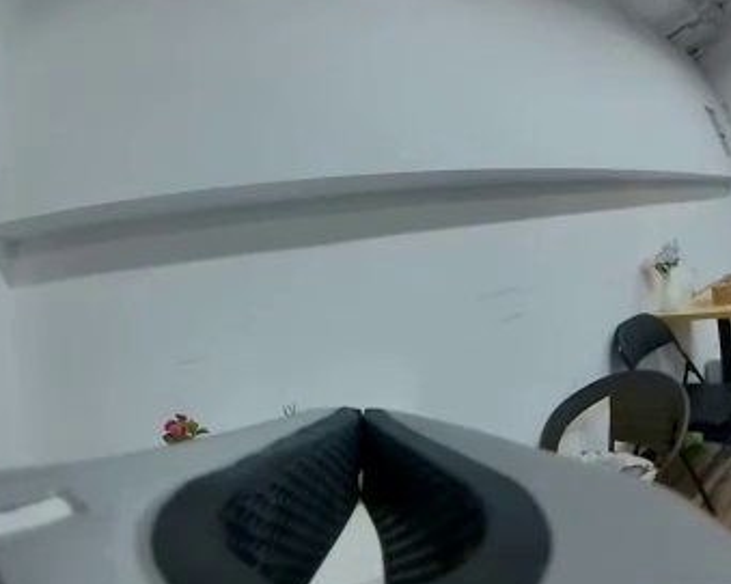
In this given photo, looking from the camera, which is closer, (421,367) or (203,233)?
(203,233)

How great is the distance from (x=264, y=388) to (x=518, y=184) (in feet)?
4.073

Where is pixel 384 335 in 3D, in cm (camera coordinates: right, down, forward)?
(6.2, 13.8, 104.0)

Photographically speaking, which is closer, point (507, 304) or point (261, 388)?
point (261, 388)

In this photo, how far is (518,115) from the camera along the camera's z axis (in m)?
1.116

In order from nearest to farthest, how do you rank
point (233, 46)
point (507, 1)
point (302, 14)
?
1. point (233, 46)
2. point (302, 14)
3. point (507, 1)

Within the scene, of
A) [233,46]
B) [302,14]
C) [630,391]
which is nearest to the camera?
[233,46]

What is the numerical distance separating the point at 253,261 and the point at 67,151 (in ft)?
2.140

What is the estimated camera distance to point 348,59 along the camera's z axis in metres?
0.944

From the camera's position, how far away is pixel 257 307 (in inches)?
37.15

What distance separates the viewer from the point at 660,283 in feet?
4.716

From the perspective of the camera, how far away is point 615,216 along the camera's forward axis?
1.443 metres

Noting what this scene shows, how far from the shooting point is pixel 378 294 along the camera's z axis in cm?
104.8

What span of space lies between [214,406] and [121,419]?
0.286 meters

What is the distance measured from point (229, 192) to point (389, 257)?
1.770 ft

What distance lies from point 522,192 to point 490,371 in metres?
0.755

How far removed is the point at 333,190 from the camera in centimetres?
97.7

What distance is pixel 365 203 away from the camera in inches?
42.06

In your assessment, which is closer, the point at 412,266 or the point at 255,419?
the point at 255,419

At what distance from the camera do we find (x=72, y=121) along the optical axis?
685 millimetres

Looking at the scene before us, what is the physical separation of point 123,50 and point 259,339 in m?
1.056

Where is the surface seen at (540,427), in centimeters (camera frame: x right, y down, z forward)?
(68.0, 54.9, 117.0)

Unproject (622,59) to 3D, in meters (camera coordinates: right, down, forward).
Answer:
(1.788, -1.534, 1.532)
